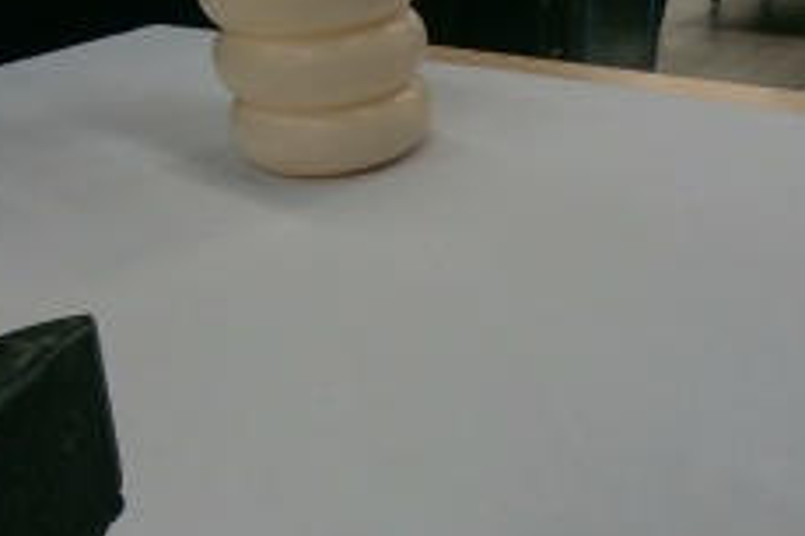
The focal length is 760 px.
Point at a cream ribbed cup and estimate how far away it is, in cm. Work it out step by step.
Position in the image: (320, 50)
Edge pixels: (215, 54), (425, 54)
Span in the image = 425 - 215 = 210 px
Real span ≈ 9.6 cm
Distance from the camera = focal length × real span / span in the image = 760 × 9.6 / 210 = 34.7 cm
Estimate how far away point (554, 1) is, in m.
1.56
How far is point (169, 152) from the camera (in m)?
0.41
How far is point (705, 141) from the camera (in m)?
0.37
